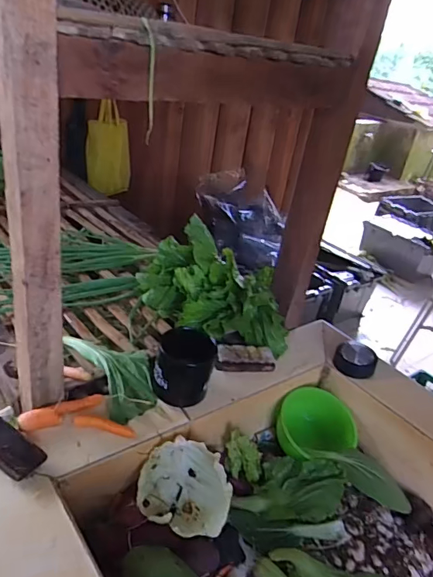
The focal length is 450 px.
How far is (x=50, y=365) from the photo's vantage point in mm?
573

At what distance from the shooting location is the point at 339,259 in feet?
9.355

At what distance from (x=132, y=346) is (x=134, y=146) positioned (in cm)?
192.7

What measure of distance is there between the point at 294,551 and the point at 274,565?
34 mm

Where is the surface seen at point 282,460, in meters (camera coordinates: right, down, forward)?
(0.110, 0.287, 0.751)

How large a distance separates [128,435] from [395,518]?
0.459 metres

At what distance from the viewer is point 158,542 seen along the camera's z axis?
568 mm

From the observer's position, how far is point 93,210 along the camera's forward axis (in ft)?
4.066

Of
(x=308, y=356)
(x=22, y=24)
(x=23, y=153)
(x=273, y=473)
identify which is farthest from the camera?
(x=308, y=356)

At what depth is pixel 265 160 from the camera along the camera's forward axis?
8.683 feet

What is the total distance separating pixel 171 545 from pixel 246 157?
243.0 cm

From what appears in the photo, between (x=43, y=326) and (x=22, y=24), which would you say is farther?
(x=43, y=326)

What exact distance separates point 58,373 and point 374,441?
0.542m

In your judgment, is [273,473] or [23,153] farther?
[273,473]

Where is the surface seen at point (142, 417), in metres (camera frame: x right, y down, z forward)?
(-0.104, 0.182, 0.637)

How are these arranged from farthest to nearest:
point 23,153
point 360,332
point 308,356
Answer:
point 360,332 → point 308,356 → point 23,153

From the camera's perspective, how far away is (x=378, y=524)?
0.722m

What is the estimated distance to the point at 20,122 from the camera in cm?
42.0

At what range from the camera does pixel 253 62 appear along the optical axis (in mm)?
551

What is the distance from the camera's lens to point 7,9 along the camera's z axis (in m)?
0.377

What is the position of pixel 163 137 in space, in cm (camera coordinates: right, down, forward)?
(-27.9, -79.3, 237.5)

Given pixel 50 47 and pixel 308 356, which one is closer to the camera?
pixel 50 47

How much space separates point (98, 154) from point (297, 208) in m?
1.359
